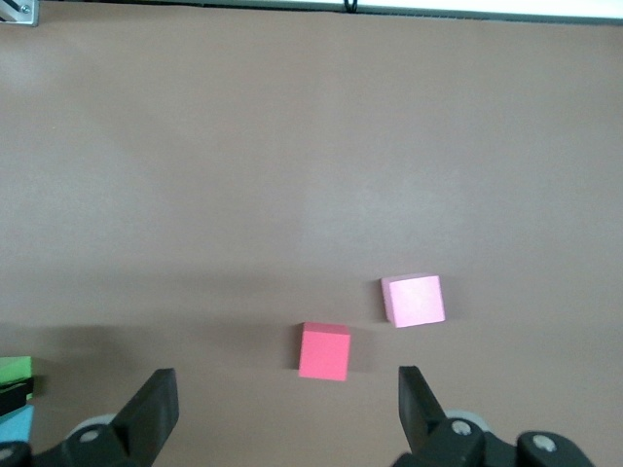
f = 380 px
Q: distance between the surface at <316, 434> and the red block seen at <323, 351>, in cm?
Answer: Approximately 15.0 cm.
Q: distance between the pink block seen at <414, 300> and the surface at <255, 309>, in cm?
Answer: Approximately 22.1 cm.
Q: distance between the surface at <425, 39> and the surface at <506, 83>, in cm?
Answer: Approximately 13.3 cm.
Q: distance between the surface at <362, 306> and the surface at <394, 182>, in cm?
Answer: Approximately 18.4 cm.
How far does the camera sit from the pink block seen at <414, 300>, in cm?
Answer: Approximately 48.0 cm.
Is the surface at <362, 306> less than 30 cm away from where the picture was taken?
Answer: No.
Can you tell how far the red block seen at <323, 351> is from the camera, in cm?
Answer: Approximately 47.9 cm.
